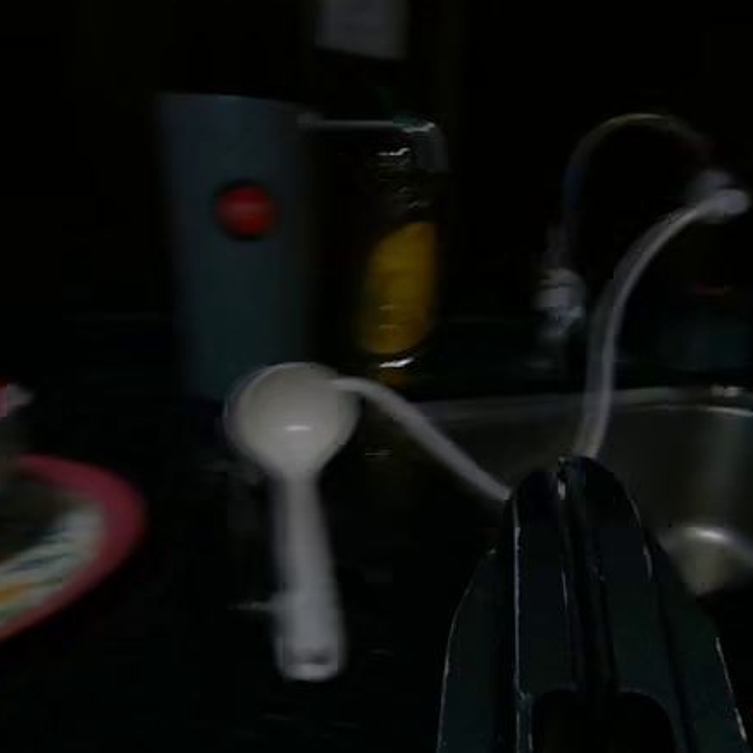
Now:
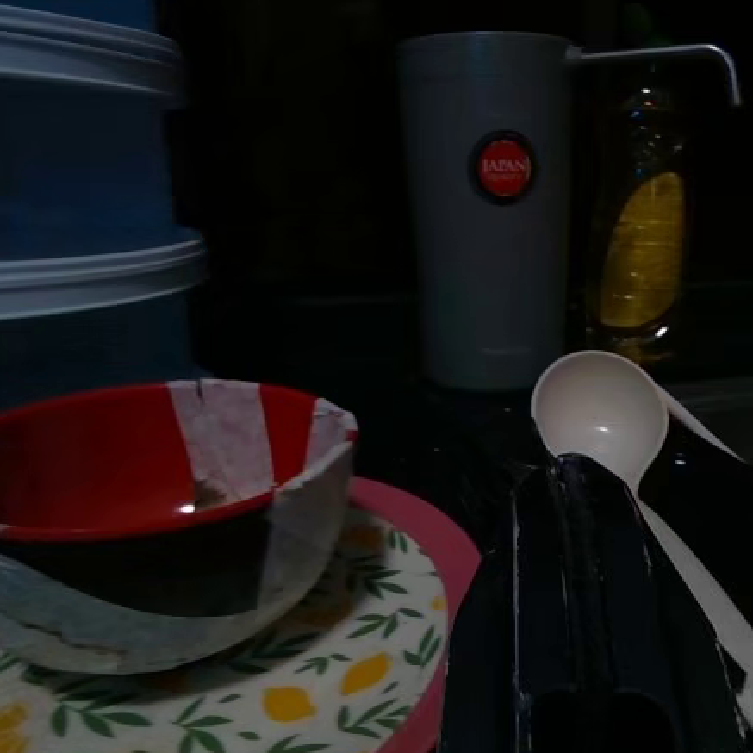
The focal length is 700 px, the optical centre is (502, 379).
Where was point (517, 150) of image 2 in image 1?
[258, 196]
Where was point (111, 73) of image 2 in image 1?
out of view
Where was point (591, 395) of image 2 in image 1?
[293, 400]
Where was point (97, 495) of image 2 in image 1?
out of view
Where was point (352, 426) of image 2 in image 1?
[20, 402]
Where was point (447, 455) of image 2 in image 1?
[170, 451]
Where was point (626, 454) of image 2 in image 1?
[312, 449]
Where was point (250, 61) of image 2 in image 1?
[18, 97]
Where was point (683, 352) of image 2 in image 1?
[439, 375]
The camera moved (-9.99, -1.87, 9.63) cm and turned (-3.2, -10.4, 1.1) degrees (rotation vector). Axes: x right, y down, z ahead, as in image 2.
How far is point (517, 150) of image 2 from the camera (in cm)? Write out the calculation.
In image 1: (258, 196)
Lens distortion: small
Without the rotation = (258, 196) rotated by (3.2, 10.4, -1.1) degrees = (387, 166)
Shift in x = 387 - 517 = -130 px
Pixels from centre = 387 - 502 = -115 px
Depth = (focal length * move right - pixels from centre * move ahead) / shift = (700 * (-9.99) - (-115) * 9.63) / (-130) = (-6993 - (-1107.45)) / (-130) = -5885.55 / (-130) = 45.3 cm
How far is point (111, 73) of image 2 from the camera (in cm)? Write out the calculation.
In image 1: out of view, so can't triangulate
Depth ~ 31.3 cm
